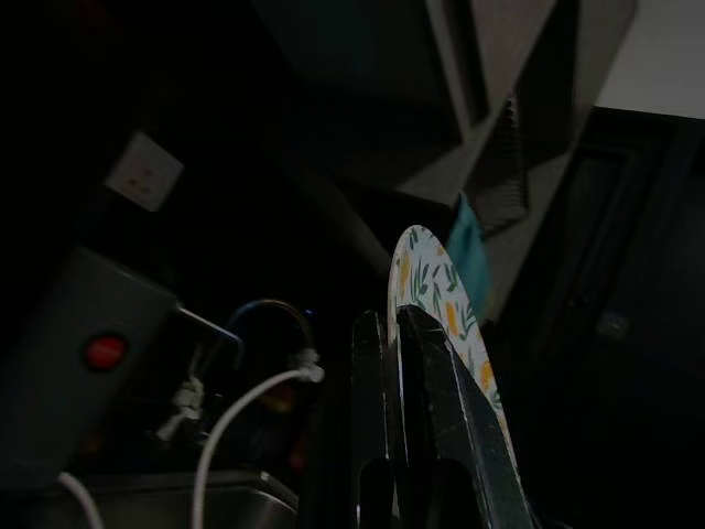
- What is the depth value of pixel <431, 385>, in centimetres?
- Pixel <431, 385> has a depth from the camera of 8 cm.
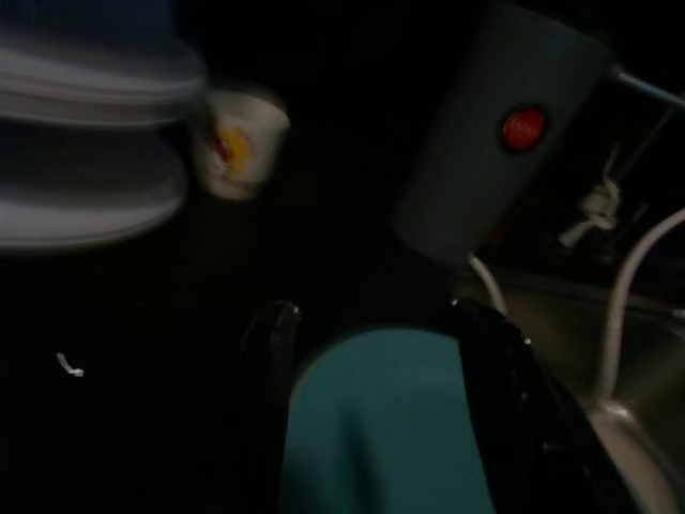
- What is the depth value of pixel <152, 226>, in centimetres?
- Pixel <152, 226> has a depth from the camera of 32 cm.
